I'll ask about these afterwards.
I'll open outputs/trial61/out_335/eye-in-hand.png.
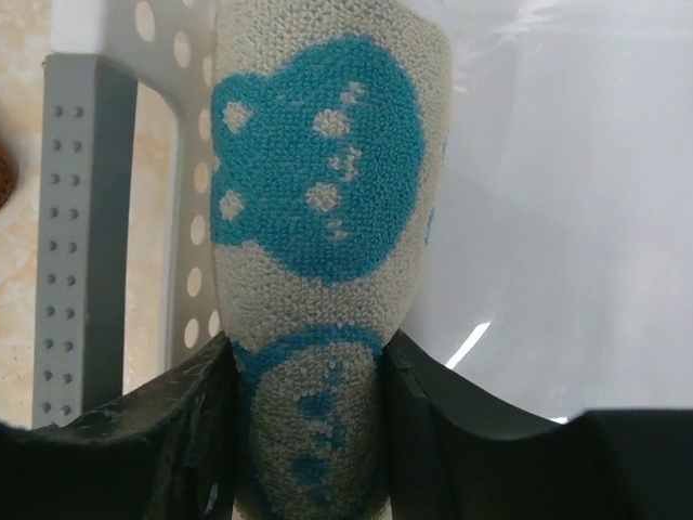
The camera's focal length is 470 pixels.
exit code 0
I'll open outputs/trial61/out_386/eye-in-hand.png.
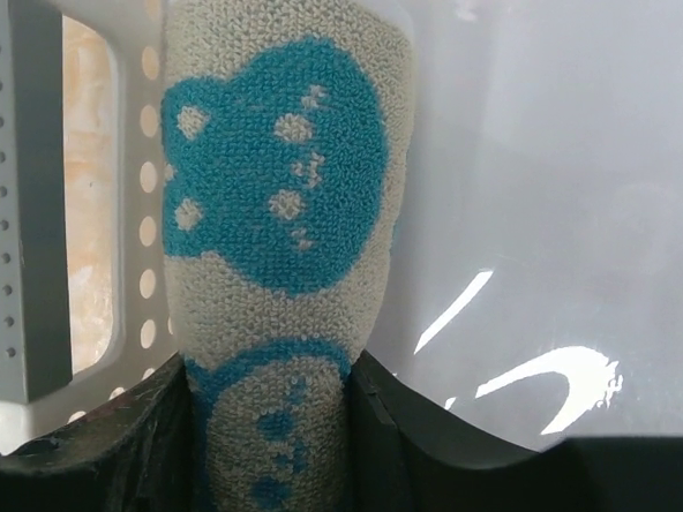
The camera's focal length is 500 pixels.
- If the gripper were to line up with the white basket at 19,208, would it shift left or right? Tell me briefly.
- Left, no doubt.
